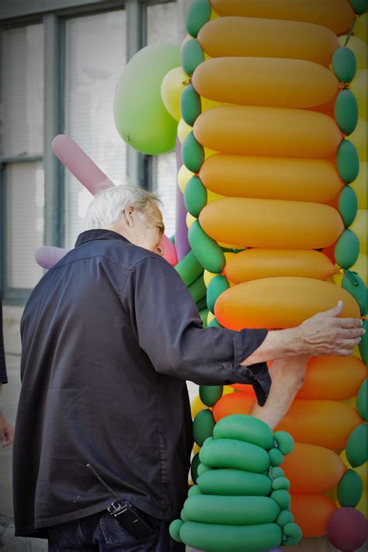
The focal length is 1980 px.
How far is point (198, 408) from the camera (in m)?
5.692
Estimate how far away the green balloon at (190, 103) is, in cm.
551.9
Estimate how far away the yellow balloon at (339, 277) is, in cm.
545.8
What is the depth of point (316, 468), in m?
5.394
